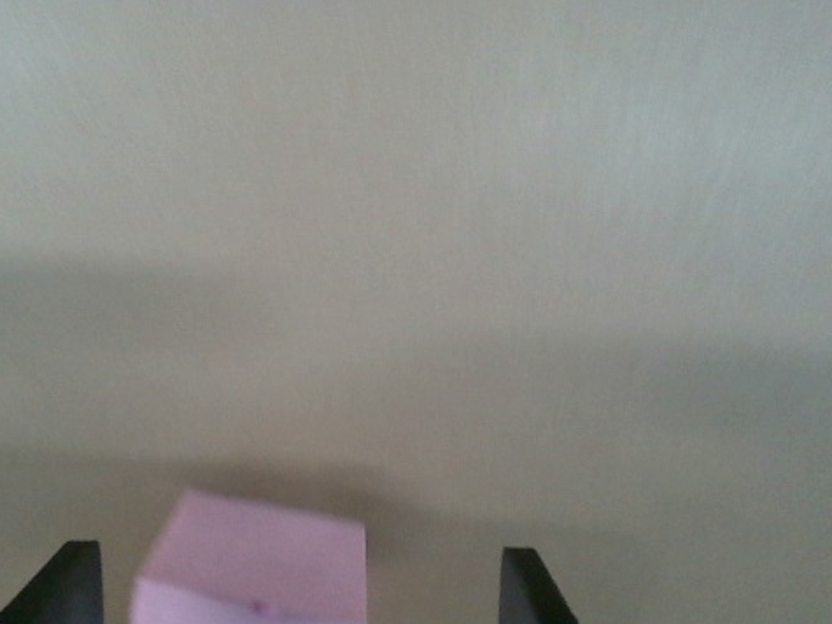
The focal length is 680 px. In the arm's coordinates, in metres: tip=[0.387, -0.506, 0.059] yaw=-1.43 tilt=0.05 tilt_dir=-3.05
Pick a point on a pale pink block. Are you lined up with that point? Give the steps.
Pale pink block: at (249, 619)
Spot straight below the gripper: (314, 485)
Error right in the image ≈ -0.014 m
Error up in the image ≈ -0.013 m
Image right, in the arm's axes = (cos(yaw), sin(yaw)) = (cos(-1.43), sin(-1.43)) = (0.140, -0.990)
Image up, in the arm's axes = (-sin(yaw), cos(yaw)) = (0.990, 0.140)
Move = error right × image right + error up × image up = -0.014 × (0.140, -0.990) + (-0.013) × (0.990, 0.140) = (-0.015, 0.012) m
Goal = tip + move = (0.387, -0.506) + (-0.015, 0.012) = (0.372, -0.494) m
Length of the move = √((-0.015)² + 0.012²) = 0.019 m
Lined up (within 0.02 m)? 0.019 < 0.02, so yes
